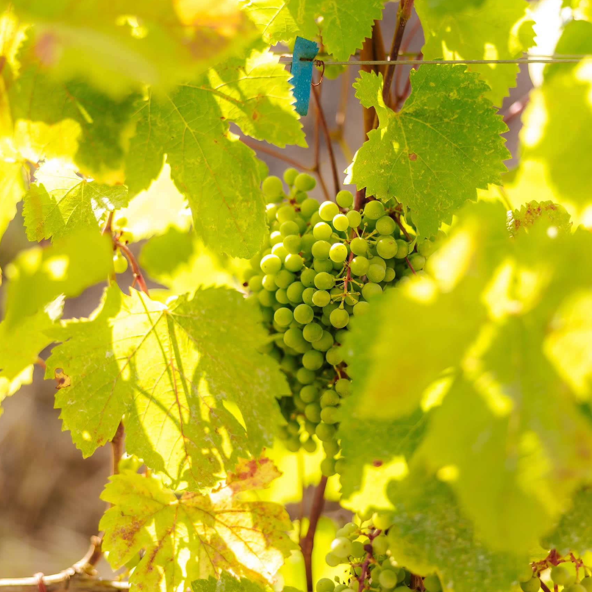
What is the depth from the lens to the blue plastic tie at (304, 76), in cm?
154.1
